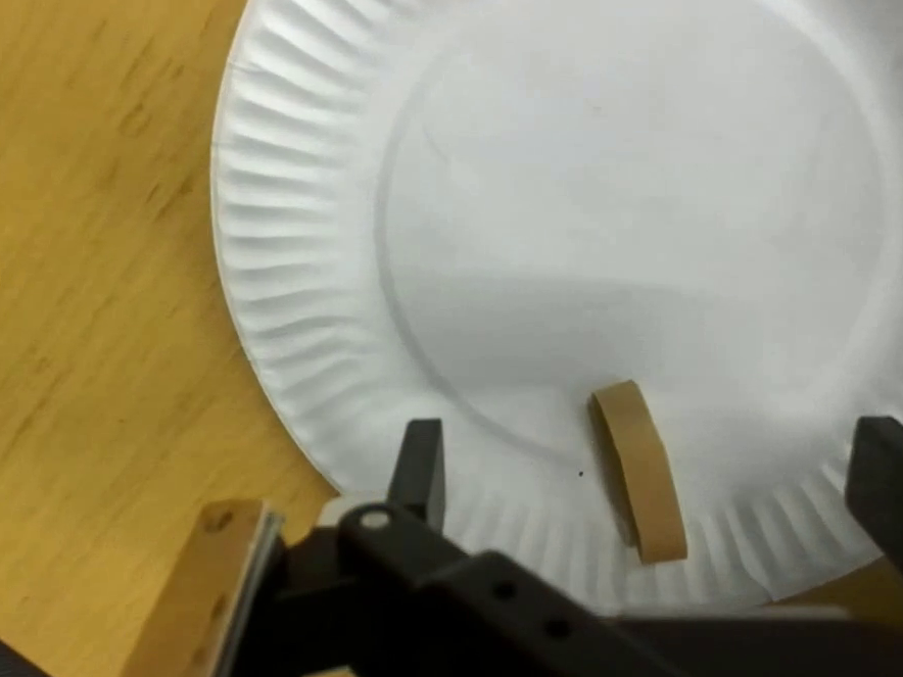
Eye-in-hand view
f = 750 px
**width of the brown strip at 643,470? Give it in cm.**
roughly 1.5 centimetres

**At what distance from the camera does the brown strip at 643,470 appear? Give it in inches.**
The depth is 8.5 inches.

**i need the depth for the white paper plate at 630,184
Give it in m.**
The white paper plate at 630,184 sits about 0.199 metres away.

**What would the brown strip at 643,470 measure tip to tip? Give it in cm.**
It's 5.7 centimetres long.

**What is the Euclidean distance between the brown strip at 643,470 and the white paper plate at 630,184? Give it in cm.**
It's about 8.0 centimetres.

